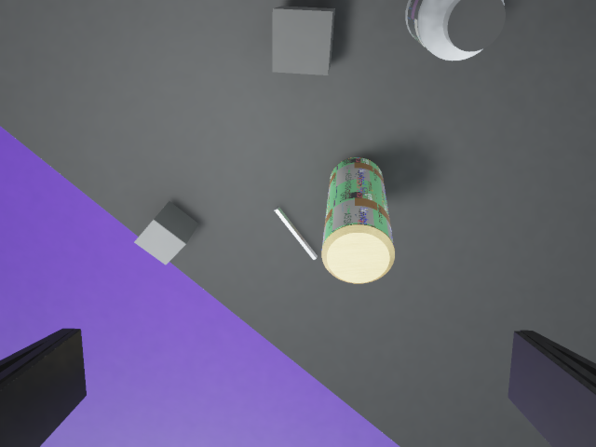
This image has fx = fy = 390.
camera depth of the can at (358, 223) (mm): 271
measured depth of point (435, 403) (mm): 560
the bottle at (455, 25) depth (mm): 216
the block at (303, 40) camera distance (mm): 293
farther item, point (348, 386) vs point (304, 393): point (304, 393)
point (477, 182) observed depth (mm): 381
